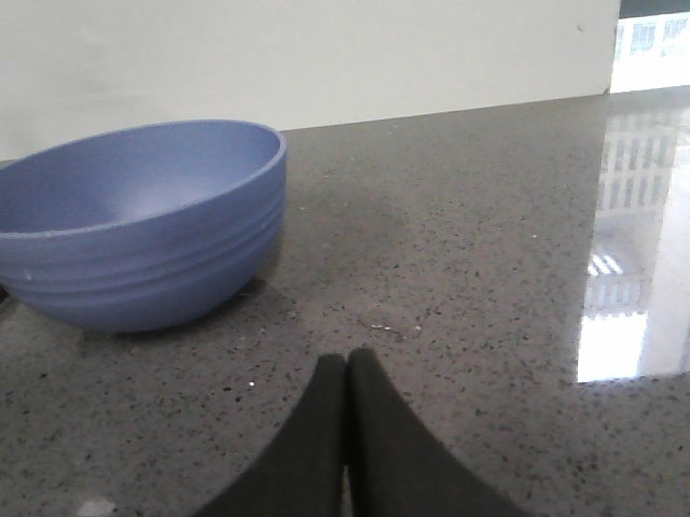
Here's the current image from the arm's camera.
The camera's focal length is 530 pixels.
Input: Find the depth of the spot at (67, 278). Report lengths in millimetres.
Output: 196 mm
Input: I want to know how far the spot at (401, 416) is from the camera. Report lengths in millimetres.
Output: 85 mm
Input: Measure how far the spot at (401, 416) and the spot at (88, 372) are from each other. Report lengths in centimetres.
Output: 19.5 cm
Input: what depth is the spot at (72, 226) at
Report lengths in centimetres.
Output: 29.7 cm
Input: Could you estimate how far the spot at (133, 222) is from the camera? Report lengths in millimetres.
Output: 187 mm
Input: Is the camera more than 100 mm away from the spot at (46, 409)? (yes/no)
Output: yes
